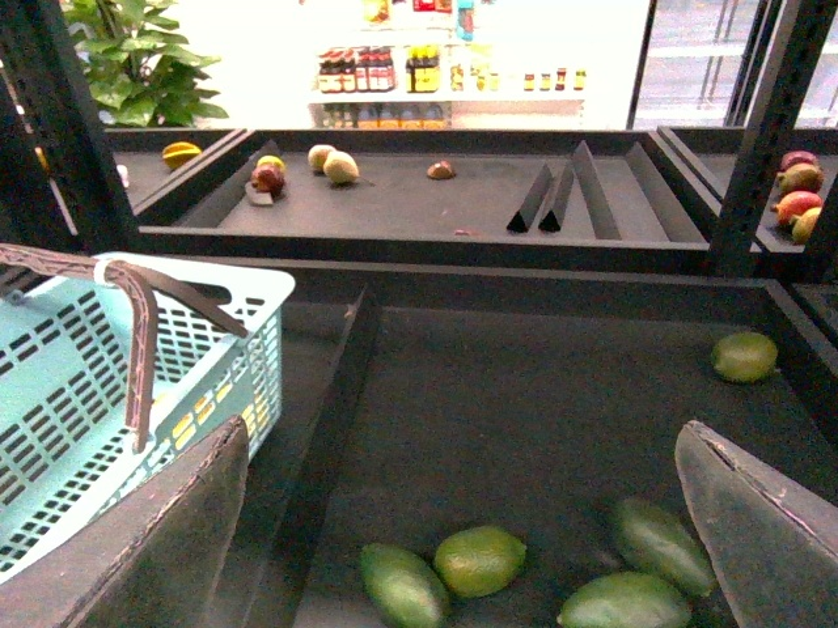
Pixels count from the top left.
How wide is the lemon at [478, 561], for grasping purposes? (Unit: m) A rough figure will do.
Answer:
0.07 m.
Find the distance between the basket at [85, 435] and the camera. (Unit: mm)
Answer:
630 mm.
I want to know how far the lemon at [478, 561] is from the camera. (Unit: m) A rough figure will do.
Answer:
0.45 m.
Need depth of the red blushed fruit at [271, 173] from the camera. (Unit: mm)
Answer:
1213 mm.
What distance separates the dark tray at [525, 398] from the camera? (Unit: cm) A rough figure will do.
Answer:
70 cm.
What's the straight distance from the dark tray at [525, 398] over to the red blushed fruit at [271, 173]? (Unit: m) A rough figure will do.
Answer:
0.84 m.
